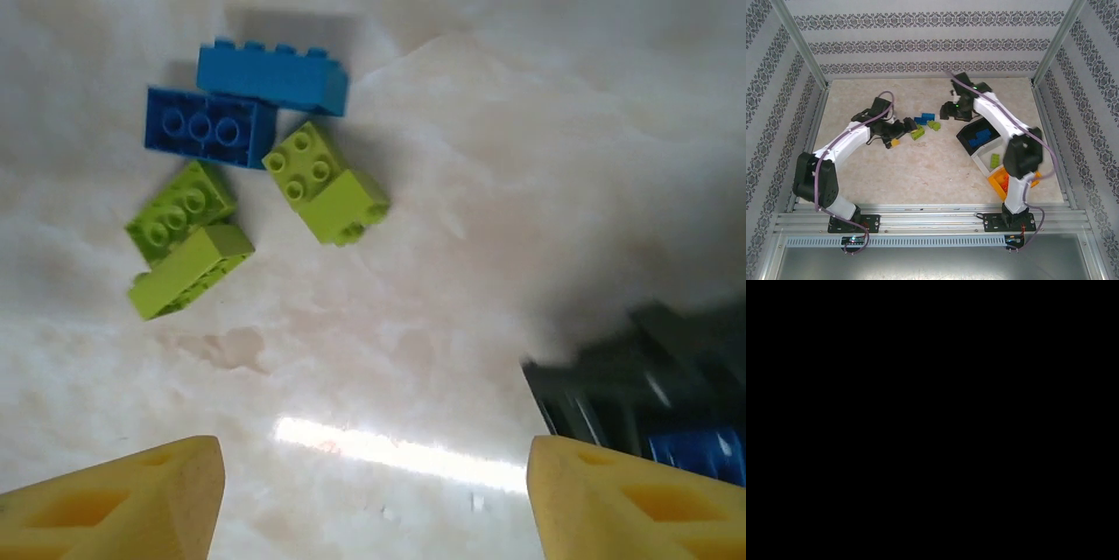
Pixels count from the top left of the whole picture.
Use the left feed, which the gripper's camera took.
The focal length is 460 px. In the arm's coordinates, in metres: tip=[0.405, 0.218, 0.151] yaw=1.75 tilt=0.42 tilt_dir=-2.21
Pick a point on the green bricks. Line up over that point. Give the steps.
Green bricks: pixel (324, 180)
Going straight down, the gripper lands at: (457, 314)
Gap right in the image ≈ -0.059 m
Gap up in the image ≈ 0.065 m
Image right, in the arm's axes = (cos(yaw), sin(yaw)) = (cos(1.75), sin(1.75)) = (-0.178, 0.984)
Image up, in the arm's axes = (-sin(yaw), cos(yaw)) = (-0.984, -0.178)
Move = gap right * image right + gap up * image up = -0.059 * (-0.178, 0.984) + 0.065 * (-0.984, -0.178) = (-0.053, -0.070) m
Target = tip + move = (0.405, 0.218) + (-0.053, -0.070) = (0.352, 0.148) m
Distance to move = sqrt((-0.053)^2 + (-0.070)^2) = 0.088 m
Lined up before the move (within 0.02 m)? 0.088 >= 0.02, so no
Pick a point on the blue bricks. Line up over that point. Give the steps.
Blue bricks: pixel (211, 123)
Going straight down, the gripper lands at: (457, 314)
Gap right in the image ≈ -0.120 m
Gap up in the image ≈ 0.095 m
Image right, in the arm's axes = (cos(yaw), sin(yaw)) = (cos(1.75), sin(1.75)) = (-0.178, 0.984)
Image up, in the arm's axes = (-sin(yaw), cos(yaw)) = (-0.984, -0.178)
Move = gap right * image right + gap up * image up = -0.120 * (-0.178, 0.984) + 0.095 * (-0.984, -0.178) = (-0.072, -0.135) m
Target = tip + move = (0.405, 0.218) + (-0.072, -0.135) = (0.333, 0.083) m
Distance to move = sqrt((-0.072)^2 + (-0.135)^2) = 0.153 m
Lined up before the move (within 0.02 m)? 0.153 >= 0.02, so no
